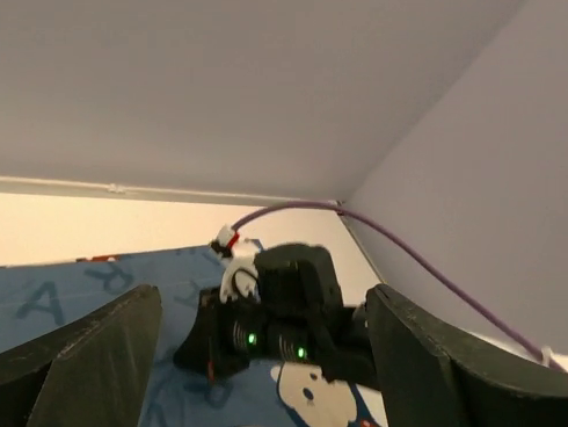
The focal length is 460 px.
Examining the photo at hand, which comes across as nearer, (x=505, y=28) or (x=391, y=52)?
(x=391, y=52)

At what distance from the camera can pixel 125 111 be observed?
24.20 inches

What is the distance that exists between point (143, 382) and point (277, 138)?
2.227 feet

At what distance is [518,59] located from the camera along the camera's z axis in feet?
2.665

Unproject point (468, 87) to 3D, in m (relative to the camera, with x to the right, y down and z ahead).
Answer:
(0.352, -0.239, 0.878)

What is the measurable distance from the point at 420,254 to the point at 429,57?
383mm

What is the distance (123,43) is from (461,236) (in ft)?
2.215

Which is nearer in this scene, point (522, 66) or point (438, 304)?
point (522, 66)

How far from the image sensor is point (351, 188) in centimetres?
104.1

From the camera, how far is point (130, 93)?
0.597 meters

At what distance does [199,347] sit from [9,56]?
14.92 inches

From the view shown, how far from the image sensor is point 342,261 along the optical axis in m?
0.917

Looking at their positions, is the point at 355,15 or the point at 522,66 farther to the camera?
the point at 522,66

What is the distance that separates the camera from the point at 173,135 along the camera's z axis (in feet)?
2.240

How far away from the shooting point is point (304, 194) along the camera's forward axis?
3.181ft

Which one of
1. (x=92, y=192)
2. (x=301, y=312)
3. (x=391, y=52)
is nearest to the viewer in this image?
(x=301, y=312)

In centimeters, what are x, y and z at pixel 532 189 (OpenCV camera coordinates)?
(43.0, -4.1, 78.6)

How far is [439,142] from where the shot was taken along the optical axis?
0.918 metres

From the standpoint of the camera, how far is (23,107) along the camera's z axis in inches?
21.46

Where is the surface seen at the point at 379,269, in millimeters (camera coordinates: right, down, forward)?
(214, 126, 1010)

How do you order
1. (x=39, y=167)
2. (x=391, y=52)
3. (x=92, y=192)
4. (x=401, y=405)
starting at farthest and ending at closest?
1. (x=391, y=52)
2. (x=92, y=192)
3. (x=39, y=167)
4. (x=401, y=405)

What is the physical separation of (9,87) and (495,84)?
775 millimetres

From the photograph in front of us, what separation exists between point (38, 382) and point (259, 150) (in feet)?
2.384
